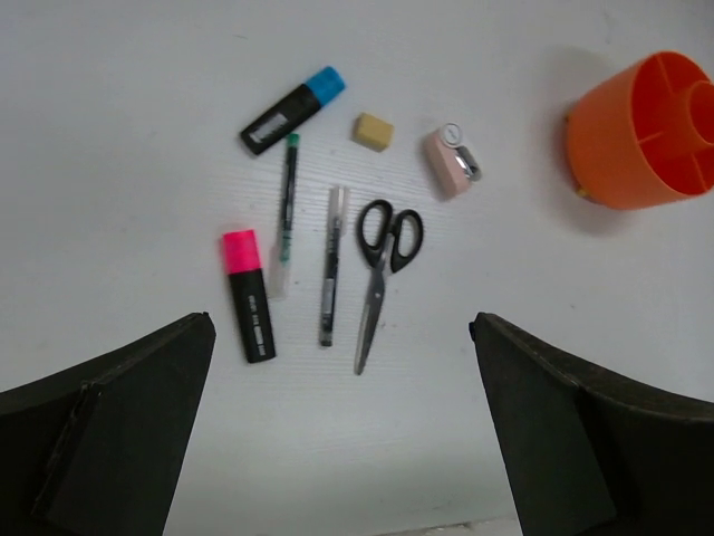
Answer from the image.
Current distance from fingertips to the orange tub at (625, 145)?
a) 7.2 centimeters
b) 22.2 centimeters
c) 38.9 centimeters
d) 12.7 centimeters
c
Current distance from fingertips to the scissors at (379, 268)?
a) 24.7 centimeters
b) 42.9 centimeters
a
